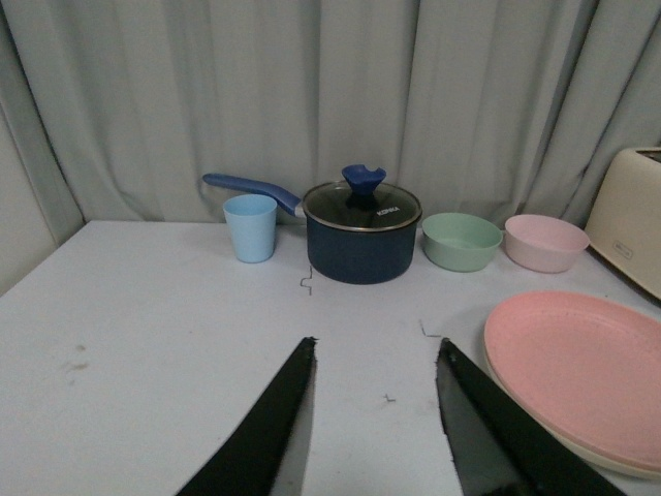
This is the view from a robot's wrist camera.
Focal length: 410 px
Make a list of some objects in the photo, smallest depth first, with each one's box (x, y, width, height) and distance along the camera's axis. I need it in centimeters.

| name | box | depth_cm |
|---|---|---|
| pink plate | [484, 291, 177, 187] | 43.0 |
| dark blue saucepan | [202, 164, 220, 120] | 52.5 |
| light blue cup | [223, 194, 54, 70] | 56.6 |
| beige toaster | [585, 148, 76, 151] | 59.6 |
| gray curtain | [1, 0, 660, 224] | 60.1 |
| gray curtain | [0, 11, 83, 234] | 65.1 |
| pink bowl | [505, 215, 85, 58] | 67.2 |
| green bowl | [422, 213, 81, 59] | 67.3 |

